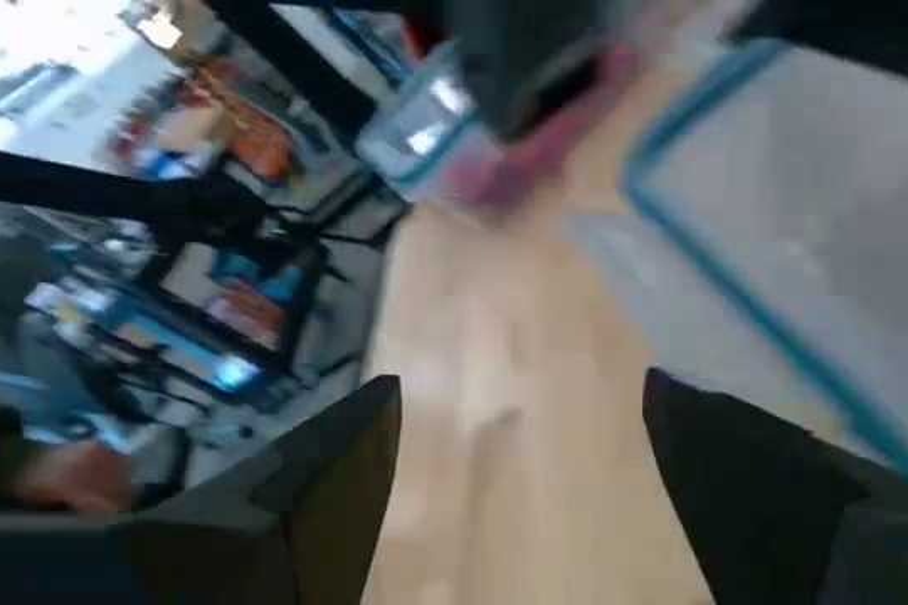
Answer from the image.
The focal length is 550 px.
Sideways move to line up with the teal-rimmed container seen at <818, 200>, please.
12.9cm to the right.
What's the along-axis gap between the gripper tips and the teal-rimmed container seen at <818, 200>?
13.0cm.
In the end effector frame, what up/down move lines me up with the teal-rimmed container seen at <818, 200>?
1.6cm up.
